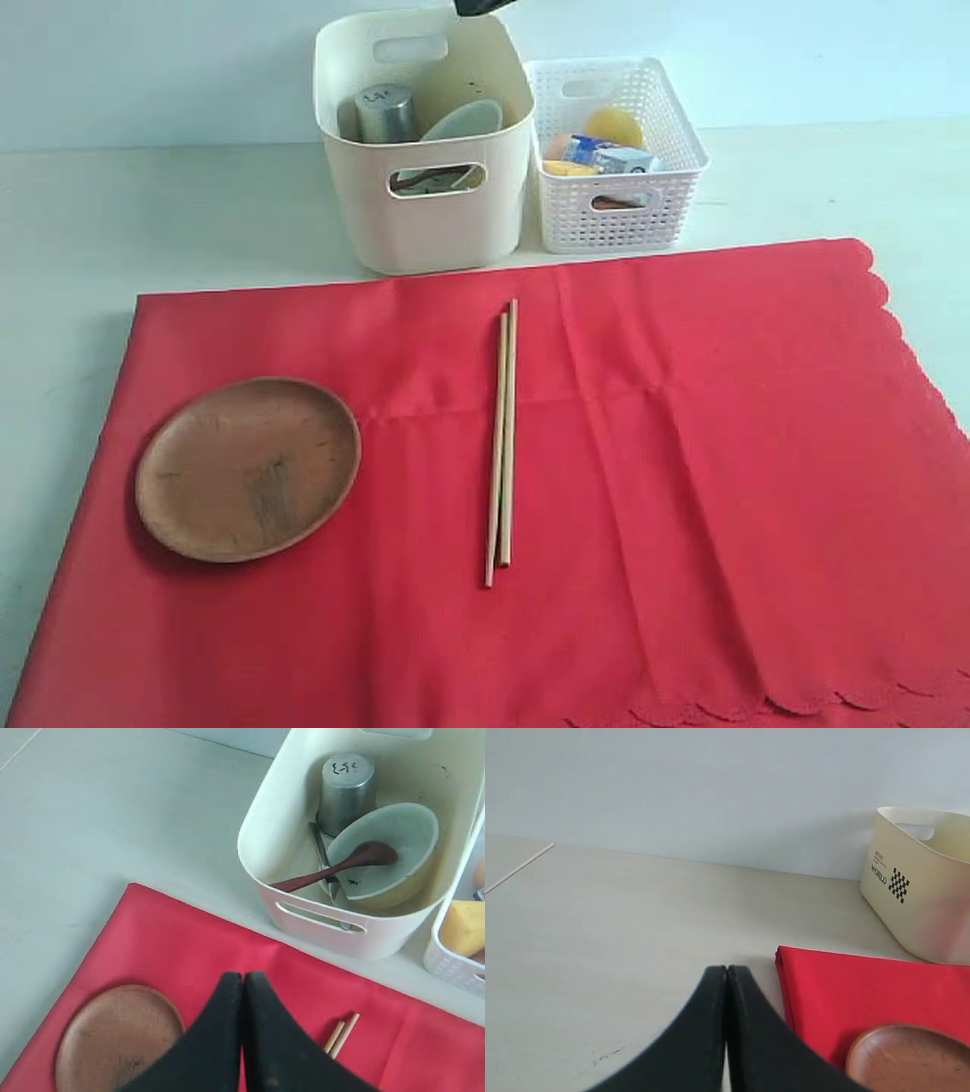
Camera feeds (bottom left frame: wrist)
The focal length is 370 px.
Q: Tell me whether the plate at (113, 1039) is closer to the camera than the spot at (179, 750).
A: yes
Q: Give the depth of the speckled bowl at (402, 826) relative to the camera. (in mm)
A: 405 mm
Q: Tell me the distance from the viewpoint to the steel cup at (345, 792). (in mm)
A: 410 mm
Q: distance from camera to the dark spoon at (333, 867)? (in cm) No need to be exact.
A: 39 cm
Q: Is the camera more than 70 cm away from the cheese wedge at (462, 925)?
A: no
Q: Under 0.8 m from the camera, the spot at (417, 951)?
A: yes
